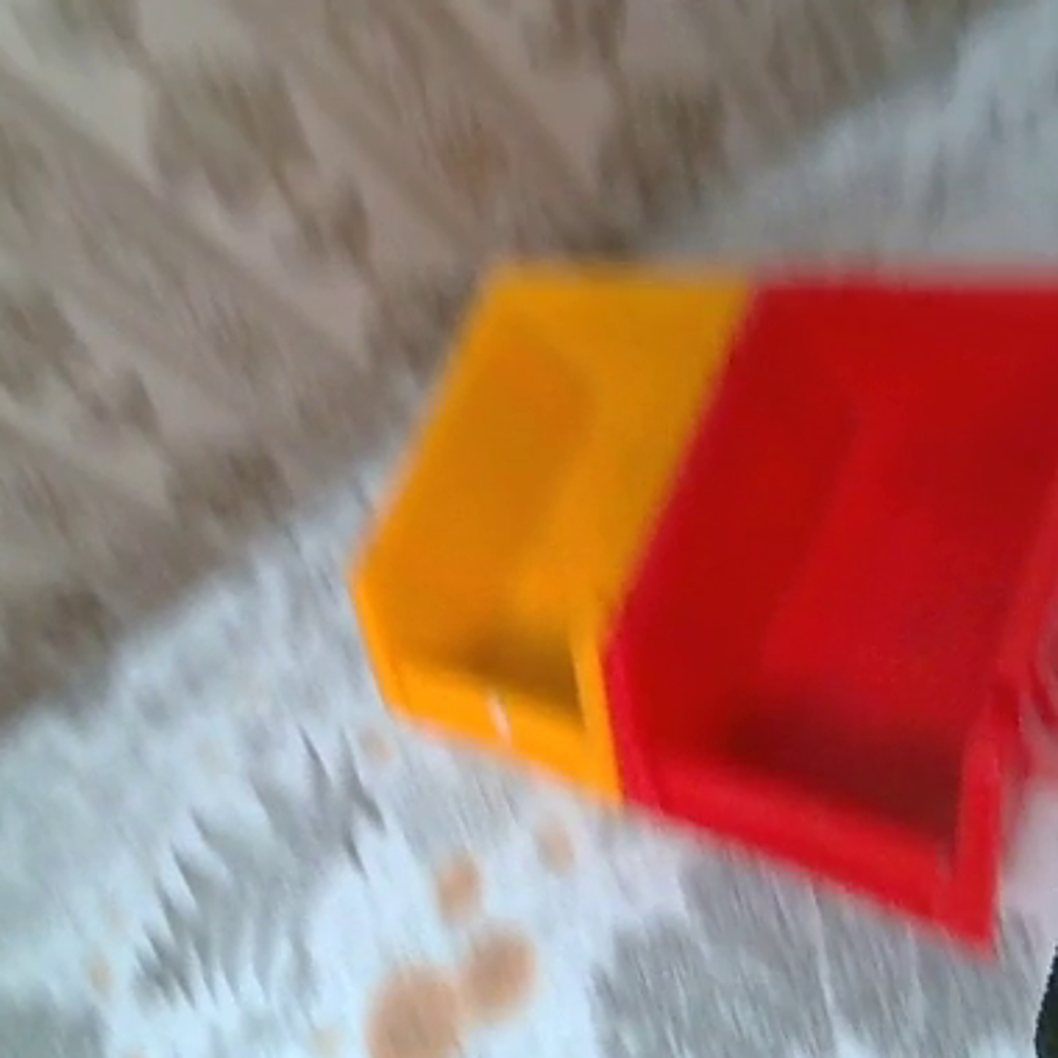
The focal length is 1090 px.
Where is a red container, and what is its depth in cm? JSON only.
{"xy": [881, 552], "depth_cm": 37.9}
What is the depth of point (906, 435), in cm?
39.2
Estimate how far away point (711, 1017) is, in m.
0.348
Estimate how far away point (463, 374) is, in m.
0.430
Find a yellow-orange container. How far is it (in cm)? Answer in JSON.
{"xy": [505, 541], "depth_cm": 46.0}
